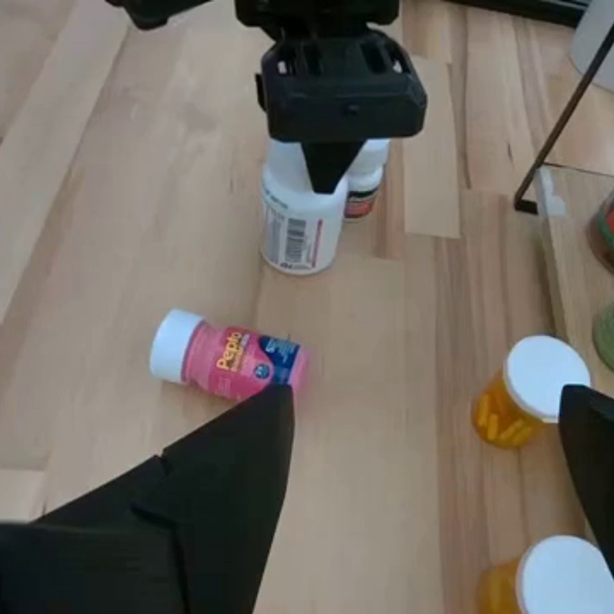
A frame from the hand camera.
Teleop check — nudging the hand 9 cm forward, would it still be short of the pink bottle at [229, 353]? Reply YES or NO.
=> YES
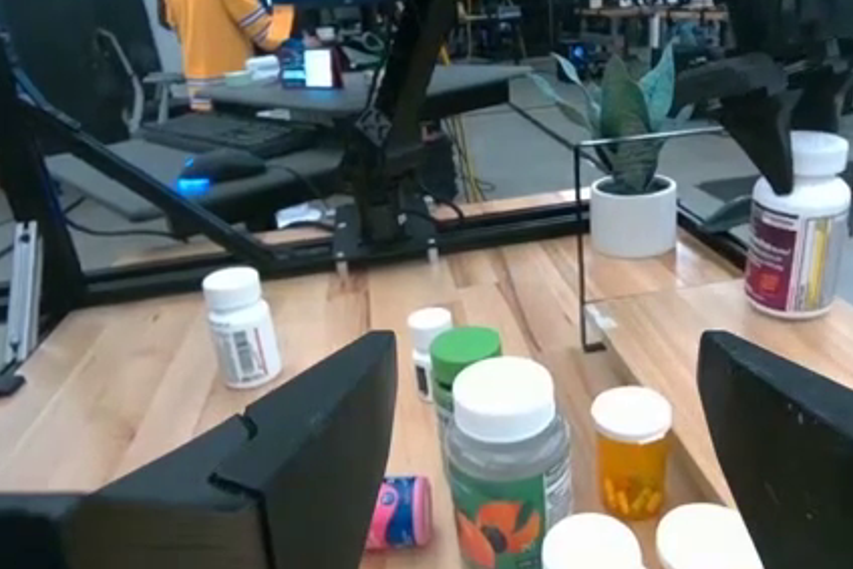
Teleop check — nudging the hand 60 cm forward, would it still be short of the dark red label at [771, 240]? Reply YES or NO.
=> NO
